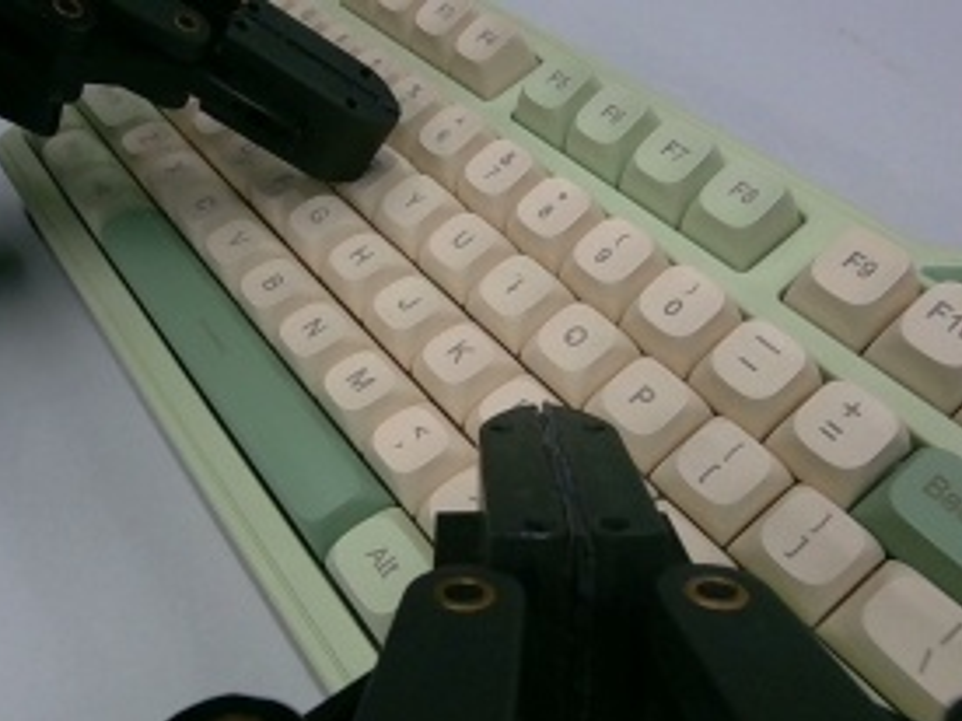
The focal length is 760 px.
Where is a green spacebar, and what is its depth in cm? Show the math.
Location: (323, 484)
Endpoints: (202, 398), (267, 350)
Size in pixels = √((267 − 202)² + (398 − 350)²) = 81 px
True size ≈ 1.7 cm
Distance = focal length × true size / size in pixels = 760 × 1.7 / 81 = 16.0 cm
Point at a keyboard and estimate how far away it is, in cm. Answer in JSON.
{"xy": [914, 428], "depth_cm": 13.1}
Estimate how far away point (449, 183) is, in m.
0.185
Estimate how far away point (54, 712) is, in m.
0.160
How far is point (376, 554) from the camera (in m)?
0.137
